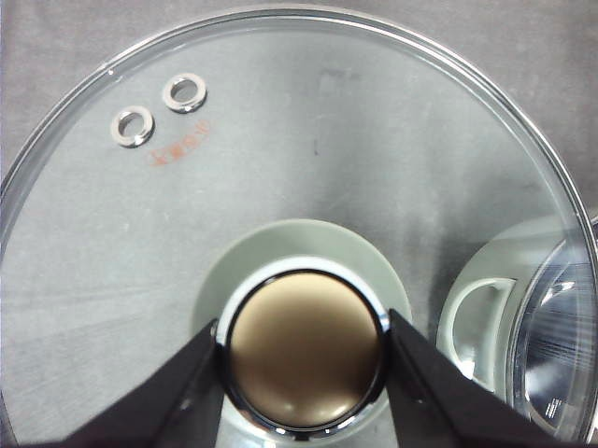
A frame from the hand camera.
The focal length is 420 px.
I want to know how far the surface at (534, 108) is from the surface at (103, 273). Round it. Straight line: 18in.
In this picture, how far from the camera is the surface at (152, 264)? Round it. The depth is 16in.
What is the distance between the camera and the surface at (534, 108)? Round it. Estimated at 17in.
